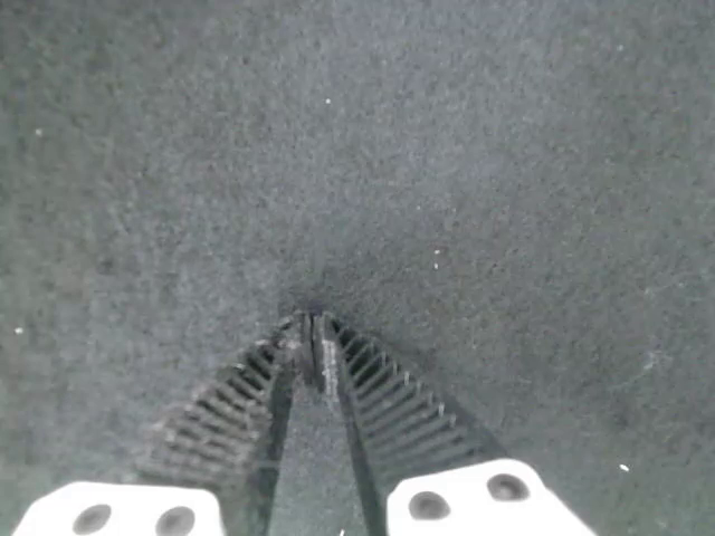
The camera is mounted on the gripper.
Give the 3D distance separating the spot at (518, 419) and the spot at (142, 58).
4.8 inches
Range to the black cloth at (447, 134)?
4.4 inches
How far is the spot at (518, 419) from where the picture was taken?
5.1 inches
